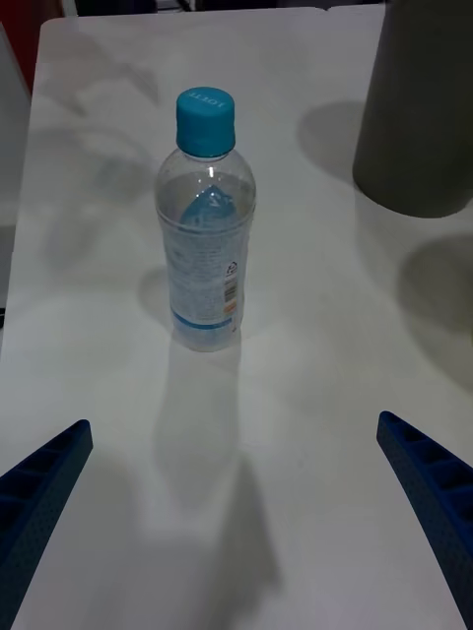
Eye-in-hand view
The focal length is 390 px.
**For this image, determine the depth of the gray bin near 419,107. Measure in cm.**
It's 37.5 centimeters away.

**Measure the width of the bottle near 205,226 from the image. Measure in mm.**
Around 59 millimeters across.

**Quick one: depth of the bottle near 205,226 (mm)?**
The depth is 231 millimeters.

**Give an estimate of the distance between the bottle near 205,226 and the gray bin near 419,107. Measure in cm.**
approx 28.9 centimeters

